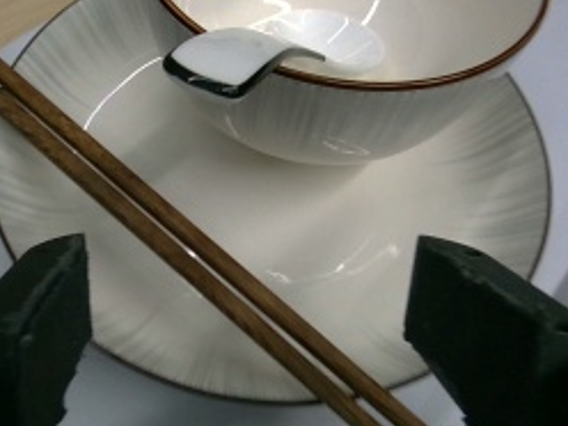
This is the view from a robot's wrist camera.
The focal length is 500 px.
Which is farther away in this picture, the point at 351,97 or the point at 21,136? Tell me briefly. I think the point at 21,136.
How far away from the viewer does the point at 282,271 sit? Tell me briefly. 172 millimetres or so.
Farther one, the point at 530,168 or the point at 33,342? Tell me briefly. The point at 530,168 sits farther back.
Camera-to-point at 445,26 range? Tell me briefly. It's roughly 183 millimetres from the lens.
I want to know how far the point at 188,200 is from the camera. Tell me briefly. Estimated at 179 millimetres.
